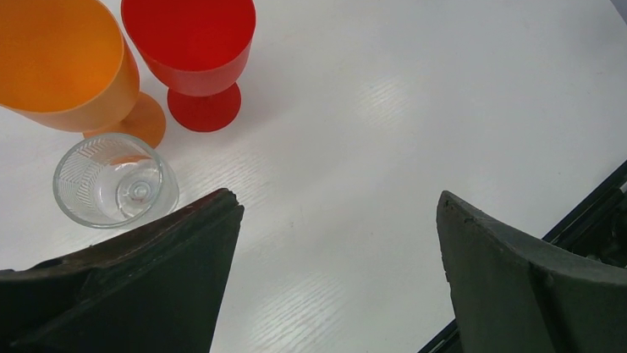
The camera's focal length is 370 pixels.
Sweeping left in the camera image, does the gripper travel away from or toward the orange goblet?
toward
Which way should a wrist camera swing, right or left, to re-center its view from the orange goblet to the red cup?
right
To come at the red cup from its side facing the gripper, should you approach it from its left or right, in the camera's view?
right
